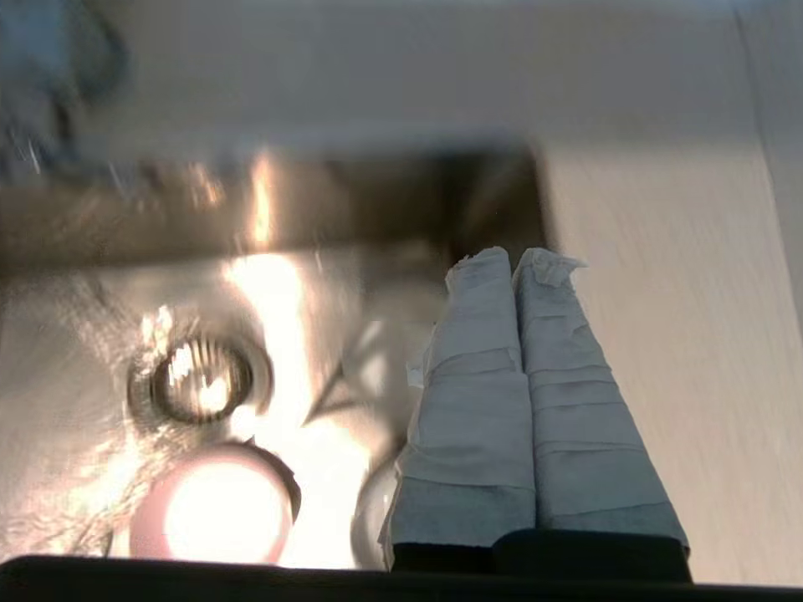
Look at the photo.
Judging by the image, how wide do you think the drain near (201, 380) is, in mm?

approx. 90 mm

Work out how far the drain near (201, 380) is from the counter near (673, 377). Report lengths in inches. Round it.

approx. 16 in

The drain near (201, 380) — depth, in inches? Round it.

approx. 20 in

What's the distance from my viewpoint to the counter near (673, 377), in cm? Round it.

approx. 35 cm

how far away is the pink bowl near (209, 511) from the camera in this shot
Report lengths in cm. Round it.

approx. 48 cm

